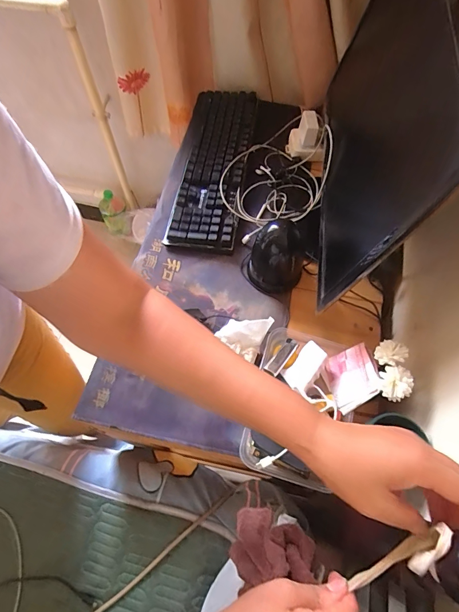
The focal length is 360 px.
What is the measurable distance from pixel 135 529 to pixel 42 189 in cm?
60.2

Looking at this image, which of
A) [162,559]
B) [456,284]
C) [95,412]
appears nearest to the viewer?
[456,284]

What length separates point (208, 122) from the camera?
770mm

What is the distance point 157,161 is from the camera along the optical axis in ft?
3.653

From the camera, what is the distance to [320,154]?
29.67 inches

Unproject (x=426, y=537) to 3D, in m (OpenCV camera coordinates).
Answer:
(0.159, 0.188, 0.290)

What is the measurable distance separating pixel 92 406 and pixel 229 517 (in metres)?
0.313

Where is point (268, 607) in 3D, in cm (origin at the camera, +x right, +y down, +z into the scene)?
(3.0, 22.9, 27.2)

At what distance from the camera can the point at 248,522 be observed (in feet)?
1.425

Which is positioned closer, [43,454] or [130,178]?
[43,454]

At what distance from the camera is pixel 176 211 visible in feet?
2.195

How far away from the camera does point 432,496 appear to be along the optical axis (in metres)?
0.319

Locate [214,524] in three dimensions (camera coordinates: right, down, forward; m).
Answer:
(-0.026, 0.378, 0.619)

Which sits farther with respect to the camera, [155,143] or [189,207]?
[155,143]

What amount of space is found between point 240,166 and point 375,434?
0.575 metres

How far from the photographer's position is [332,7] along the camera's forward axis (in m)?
0.631

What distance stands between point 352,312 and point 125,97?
774 mm

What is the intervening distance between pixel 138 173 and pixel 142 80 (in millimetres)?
321

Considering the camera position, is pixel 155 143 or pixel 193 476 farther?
pixel 155 143

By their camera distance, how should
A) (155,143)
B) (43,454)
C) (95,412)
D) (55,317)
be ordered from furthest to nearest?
(155,143), (43,454), (95,412), (55,317)

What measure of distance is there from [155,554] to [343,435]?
497 mm

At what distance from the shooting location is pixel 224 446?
516mm

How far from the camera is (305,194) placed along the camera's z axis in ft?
2.330
